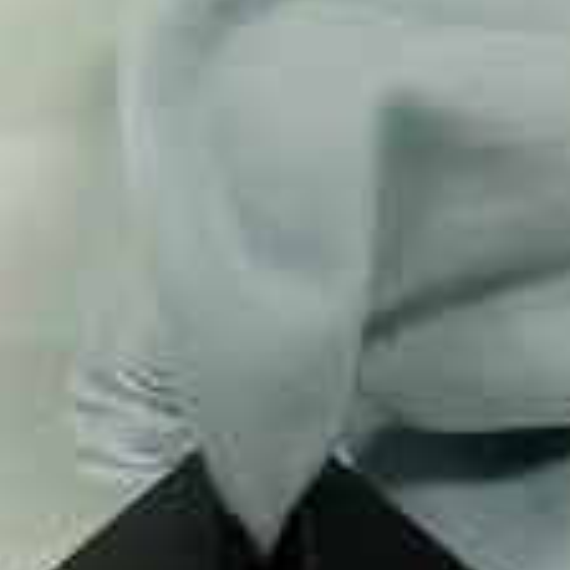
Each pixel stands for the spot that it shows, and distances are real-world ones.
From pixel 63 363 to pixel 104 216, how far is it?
0.028 metres

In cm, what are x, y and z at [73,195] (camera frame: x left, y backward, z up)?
(3.9, -22.8, 1.7)

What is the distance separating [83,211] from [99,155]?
11 millimetres

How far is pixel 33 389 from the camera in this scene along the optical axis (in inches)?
8.92

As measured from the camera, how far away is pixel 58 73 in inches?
9.00

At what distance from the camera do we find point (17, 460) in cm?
22.7

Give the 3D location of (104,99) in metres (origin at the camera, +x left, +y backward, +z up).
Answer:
(0.034, -0.228, 0.035)

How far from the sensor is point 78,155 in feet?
0.748

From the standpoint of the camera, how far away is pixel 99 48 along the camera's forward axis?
0.751ft

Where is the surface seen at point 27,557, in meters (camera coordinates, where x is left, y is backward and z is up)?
(0.048, -0.227, -0.051)

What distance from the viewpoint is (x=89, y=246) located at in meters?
0.228

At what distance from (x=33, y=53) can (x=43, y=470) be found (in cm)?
7.8

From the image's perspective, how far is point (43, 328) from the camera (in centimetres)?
22.7

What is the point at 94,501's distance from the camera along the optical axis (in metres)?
0.227

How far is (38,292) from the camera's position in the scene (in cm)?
22.7
